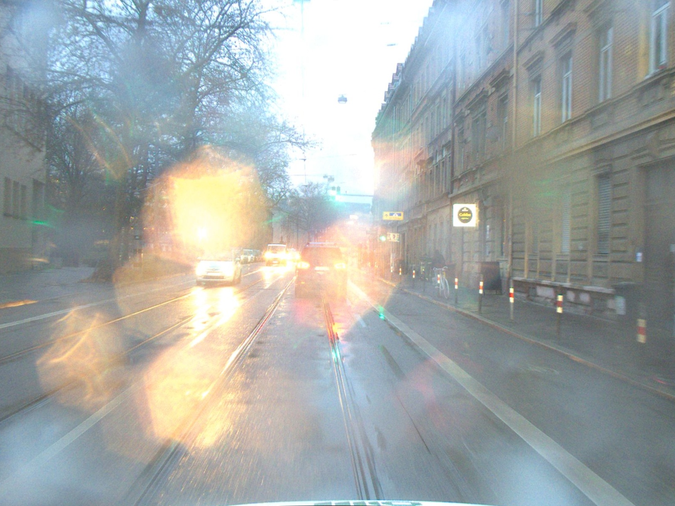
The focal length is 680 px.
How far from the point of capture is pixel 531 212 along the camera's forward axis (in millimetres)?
22539

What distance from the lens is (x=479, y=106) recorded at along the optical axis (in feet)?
96.4

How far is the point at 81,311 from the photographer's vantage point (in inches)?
626

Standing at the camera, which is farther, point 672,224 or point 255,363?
point 672,224

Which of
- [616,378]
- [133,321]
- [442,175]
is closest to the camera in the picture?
[616,378]

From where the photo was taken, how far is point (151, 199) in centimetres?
6794

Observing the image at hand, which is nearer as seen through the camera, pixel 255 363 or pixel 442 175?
pixel 255 363

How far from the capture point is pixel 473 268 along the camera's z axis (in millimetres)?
31156

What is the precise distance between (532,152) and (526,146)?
0.49 metres

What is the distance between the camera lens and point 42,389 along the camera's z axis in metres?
7.21

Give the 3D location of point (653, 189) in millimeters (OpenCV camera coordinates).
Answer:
(6920, -1329, 14981)

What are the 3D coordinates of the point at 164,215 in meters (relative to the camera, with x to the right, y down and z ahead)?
(-17.04, -3.52, 66.88)

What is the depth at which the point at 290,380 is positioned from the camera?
8.08 meters

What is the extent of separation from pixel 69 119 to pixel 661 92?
16.3 meters

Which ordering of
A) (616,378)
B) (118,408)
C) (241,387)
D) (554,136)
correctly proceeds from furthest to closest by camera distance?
(554,136) → (616,378) → (241,387) → (118,408)

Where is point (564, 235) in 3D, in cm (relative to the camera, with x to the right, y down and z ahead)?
(662, -48, 1995)

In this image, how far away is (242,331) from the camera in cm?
1290

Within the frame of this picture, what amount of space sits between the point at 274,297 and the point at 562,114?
10.5 m

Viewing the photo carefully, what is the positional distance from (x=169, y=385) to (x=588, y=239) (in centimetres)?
1318

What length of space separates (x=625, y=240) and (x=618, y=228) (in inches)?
17.6

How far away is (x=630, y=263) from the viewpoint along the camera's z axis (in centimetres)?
1533

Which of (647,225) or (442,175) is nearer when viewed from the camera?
(647,225)

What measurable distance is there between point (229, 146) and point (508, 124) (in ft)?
60.5
